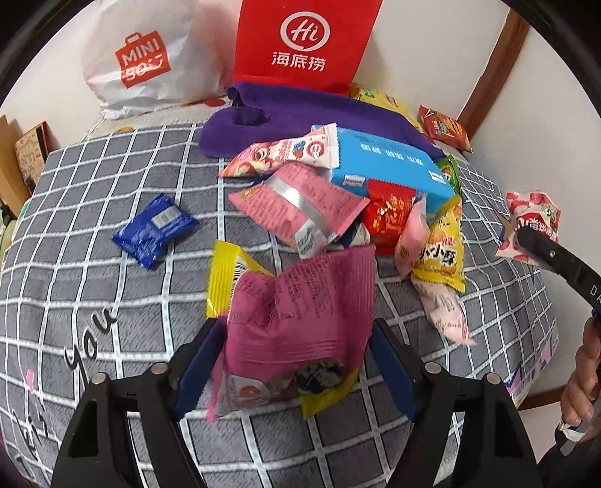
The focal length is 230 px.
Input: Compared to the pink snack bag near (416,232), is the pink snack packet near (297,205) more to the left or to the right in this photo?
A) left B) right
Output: A
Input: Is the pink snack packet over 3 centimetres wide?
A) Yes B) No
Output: A
